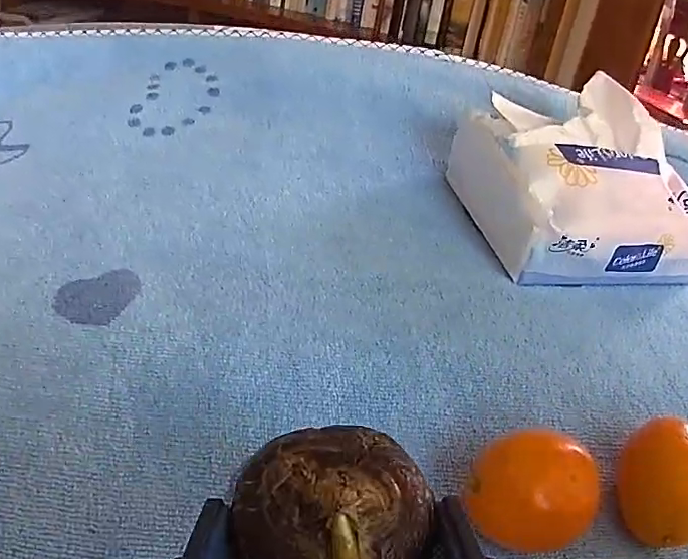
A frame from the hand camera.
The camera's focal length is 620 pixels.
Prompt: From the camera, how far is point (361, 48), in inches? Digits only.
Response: 15.3

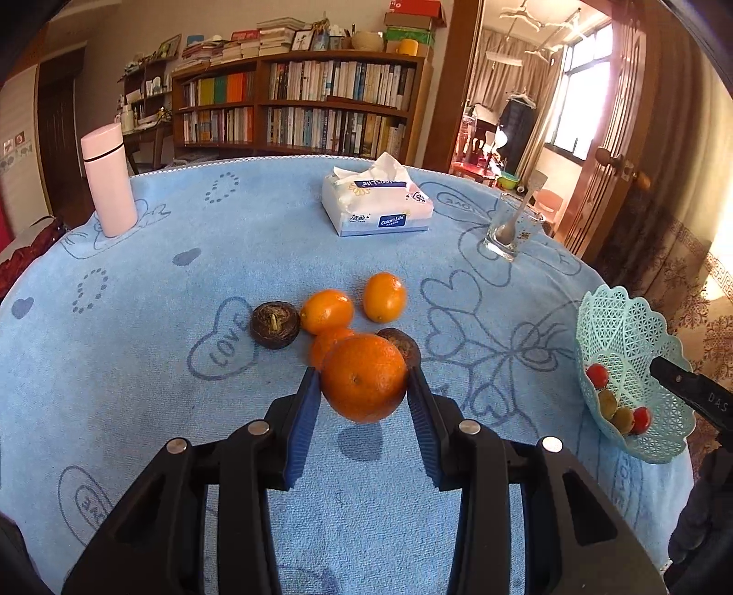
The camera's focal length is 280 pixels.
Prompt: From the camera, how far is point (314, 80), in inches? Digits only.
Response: 40.2

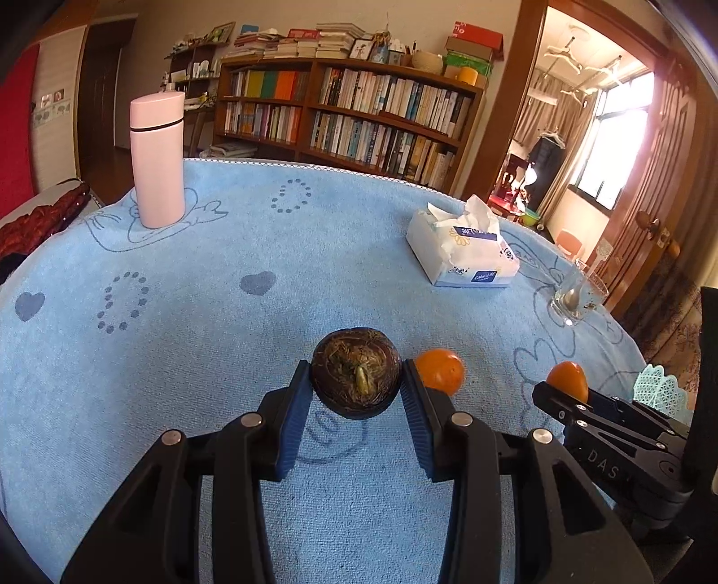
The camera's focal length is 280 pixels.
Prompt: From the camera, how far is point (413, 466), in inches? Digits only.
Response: 5.9

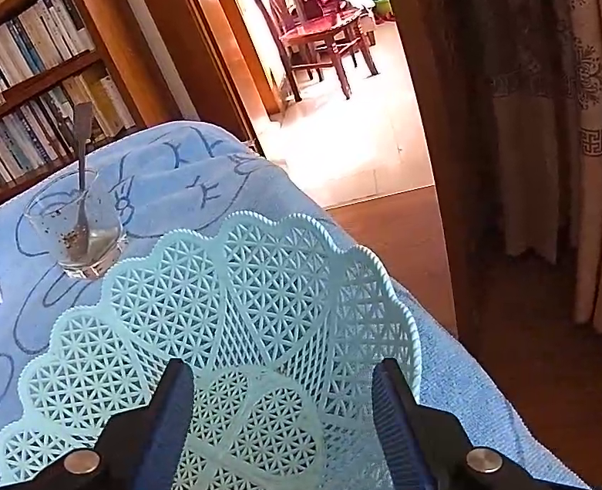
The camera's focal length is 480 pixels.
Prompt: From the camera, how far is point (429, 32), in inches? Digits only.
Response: 22.7

